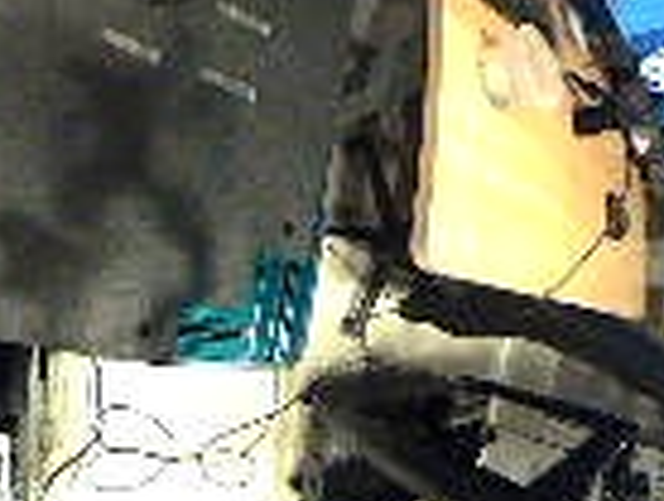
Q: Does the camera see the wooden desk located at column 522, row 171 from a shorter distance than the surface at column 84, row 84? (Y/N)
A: N
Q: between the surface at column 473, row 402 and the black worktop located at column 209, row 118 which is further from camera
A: the surface at column 473, row 402
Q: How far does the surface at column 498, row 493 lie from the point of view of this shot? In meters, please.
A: 0.571 meters
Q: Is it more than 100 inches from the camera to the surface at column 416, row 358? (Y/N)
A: N
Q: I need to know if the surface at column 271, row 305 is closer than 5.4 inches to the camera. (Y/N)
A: N
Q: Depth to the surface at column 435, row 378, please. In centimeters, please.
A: 160.6 centimeters
